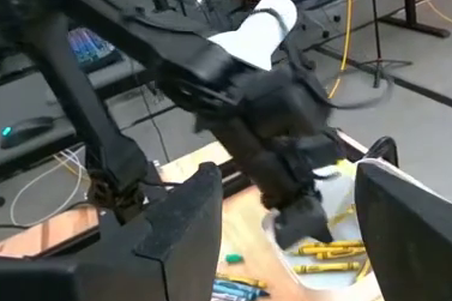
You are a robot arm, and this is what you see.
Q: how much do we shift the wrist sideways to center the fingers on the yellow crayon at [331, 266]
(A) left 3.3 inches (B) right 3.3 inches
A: (B) right 3.3 inches
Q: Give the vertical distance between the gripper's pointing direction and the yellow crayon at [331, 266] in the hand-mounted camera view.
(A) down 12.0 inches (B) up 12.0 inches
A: (A) down 12.0 inches
